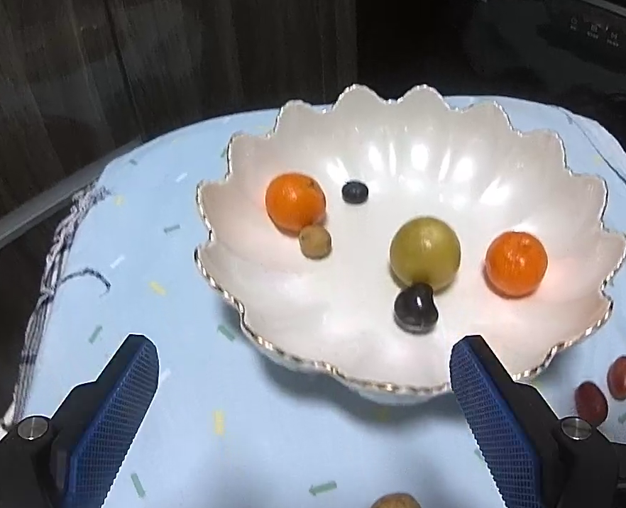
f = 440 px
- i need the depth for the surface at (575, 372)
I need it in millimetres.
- about 242 mm
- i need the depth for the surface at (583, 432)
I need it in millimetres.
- about 69 mm
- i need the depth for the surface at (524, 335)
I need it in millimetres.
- about 249 mm
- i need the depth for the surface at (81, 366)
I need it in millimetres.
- about 258 mm
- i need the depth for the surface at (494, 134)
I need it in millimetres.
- about 339 mm
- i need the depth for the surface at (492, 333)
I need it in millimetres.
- about 261 mm
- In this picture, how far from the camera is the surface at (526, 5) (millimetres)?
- about 444 mm
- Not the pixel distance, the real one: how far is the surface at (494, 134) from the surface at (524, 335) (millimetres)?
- about 177 mm
